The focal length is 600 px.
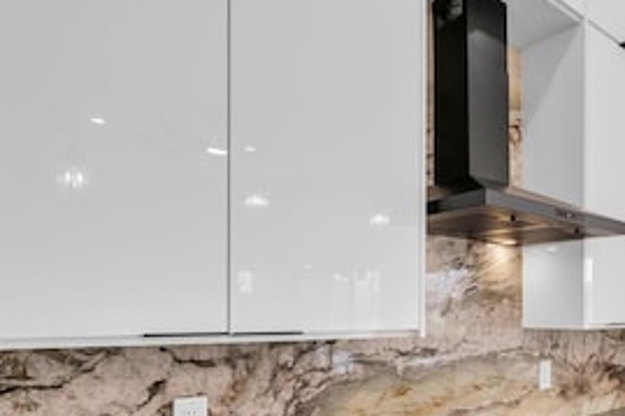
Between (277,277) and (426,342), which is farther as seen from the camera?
(426,342)

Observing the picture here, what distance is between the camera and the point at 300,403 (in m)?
1.59

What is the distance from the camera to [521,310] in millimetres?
2178

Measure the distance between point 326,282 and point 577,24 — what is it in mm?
1354

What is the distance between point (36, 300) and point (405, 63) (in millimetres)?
953

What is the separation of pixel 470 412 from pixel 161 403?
1.08 m

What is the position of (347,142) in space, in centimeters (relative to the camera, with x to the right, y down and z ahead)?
(9, -13, 138)

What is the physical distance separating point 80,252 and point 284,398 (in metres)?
0.73

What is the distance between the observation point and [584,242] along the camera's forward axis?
6.37 ft

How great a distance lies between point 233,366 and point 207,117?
0.63 m

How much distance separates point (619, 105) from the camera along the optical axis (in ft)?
6.83

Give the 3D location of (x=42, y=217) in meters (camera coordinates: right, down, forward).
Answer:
(-0.39, 0.03, 1.03)

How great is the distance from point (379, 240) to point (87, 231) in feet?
2.00

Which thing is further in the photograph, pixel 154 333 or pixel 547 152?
pixel 547 152

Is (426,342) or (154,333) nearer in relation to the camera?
(154,333)

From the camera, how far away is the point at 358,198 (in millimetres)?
1377

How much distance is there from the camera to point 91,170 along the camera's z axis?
1073 millimetres

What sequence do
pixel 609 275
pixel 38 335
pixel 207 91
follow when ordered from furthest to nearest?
1. pixel 609 275
2. pixel 207 91
3. pixel 38 335

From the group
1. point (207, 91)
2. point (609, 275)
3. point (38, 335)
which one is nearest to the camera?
point (38, 335)

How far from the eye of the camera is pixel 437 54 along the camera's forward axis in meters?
1.92

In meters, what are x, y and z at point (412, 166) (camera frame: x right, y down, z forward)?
(0.26, -0.10, 1.49)

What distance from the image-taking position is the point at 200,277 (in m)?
1.15

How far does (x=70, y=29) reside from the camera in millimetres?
1096
